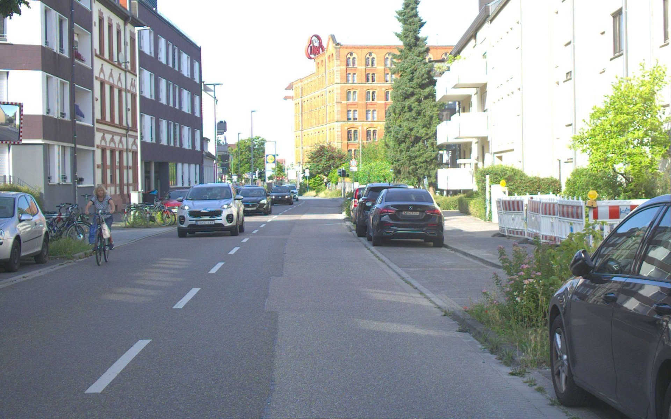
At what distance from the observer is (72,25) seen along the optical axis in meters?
54.4

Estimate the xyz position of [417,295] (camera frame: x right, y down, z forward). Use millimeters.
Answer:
(1170, 1255, 16691)

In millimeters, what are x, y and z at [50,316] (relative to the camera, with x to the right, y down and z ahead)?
(-3368, 1314, 14257)

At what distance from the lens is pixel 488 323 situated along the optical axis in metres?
12.5

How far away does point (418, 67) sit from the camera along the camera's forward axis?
7764 centimetres

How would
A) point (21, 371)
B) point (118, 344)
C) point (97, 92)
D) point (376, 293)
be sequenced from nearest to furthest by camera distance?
point (21, 371), point (118, 344), point (376, 293), point (97, 92)

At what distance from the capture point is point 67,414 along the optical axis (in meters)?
8.02

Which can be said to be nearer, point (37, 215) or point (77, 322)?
point (77, 322)

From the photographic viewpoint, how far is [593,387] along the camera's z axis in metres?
7.33

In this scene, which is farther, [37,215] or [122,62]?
[122,62]

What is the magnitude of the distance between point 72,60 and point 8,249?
3265 centimetres

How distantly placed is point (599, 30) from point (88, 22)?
27.1 m

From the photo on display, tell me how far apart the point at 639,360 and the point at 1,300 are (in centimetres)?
1194

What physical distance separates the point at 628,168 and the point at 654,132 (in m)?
1.03

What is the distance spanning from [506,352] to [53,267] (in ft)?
47.0

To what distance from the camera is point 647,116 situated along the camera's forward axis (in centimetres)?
2682

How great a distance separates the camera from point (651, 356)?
601cm

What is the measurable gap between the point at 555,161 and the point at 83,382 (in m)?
40.4

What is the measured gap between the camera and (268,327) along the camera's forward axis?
42.0ft

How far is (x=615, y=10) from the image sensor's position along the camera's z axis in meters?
37.7

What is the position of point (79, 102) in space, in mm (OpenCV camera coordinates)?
(-11555, -4646, 54616)

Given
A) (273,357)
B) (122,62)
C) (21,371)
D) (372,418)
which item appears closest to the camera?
(372,418)
